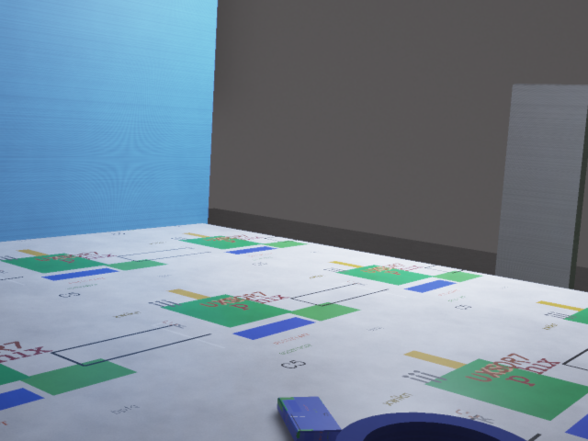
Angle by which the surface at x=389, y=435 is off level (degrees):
90
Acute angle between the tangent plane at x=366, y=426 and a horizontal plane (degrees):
0
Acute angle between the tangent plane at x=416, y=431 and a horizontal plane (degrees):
90
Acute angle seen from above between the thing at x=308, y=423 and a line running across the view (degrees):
77
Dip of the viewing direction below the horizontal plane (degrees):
7
